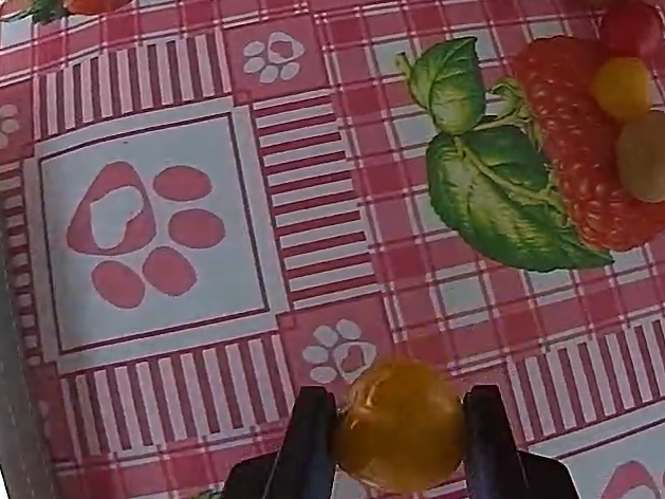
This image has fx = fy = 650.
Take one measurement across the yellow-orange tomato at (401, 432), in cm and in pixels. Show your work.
Real span ~ 2.5 cm
Edges: (389, 493), (416, 360)
Span in the image = sqrt((416 - 389)**2 + (493 - 360)**2) = 136 px
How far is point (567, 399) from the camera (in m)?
0.181
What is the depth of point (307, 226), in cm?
18.7
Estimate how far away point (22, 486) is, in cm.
13.3
